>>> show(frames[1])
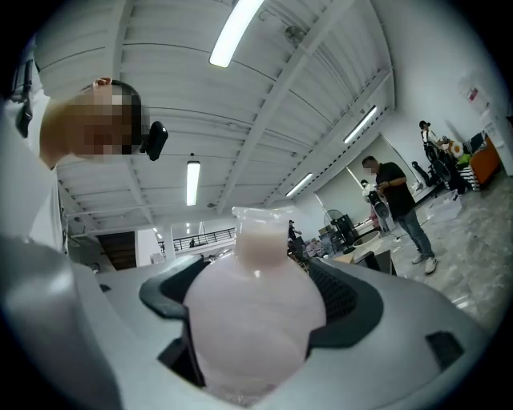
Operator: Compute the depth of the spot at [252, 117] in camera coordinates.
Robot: 1.66 m or so.
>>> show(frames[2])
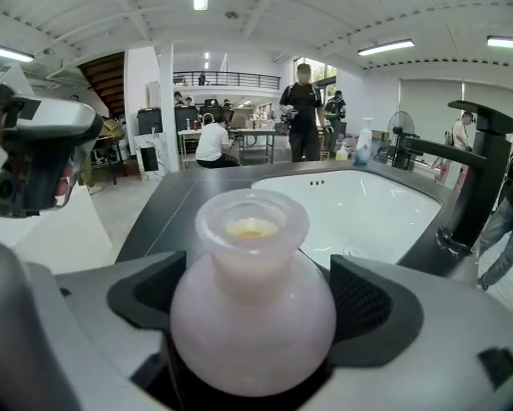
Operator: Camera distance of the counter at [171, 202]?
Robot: The depth is 0.23 m.
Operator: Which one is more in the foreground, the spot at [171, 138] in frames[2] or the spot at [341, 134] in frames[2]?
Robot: The spot at [171, 138] in frames[2] is in front.
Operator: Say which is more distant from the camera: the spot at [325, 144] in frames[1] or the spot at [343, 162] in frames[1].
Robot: The spot at [343, 162] in frames[1], it's more distant.
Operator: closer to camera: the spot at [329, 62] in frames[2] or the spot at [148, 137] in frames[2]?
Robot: That would be the spot at [148, 137] in frames[2].
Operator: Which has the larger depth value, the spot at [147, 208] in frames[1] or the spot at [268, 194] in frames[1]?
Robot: That would be the spot at [268, 194] in frames[1].
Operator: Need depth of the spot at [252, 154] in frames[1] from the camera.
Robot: Close to 2.36 m.
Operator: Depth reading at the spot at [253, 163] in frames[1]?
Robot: Around 2.60 m.
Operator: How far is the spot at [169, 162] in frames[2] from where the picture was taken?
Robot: Maybe 2.80 m.
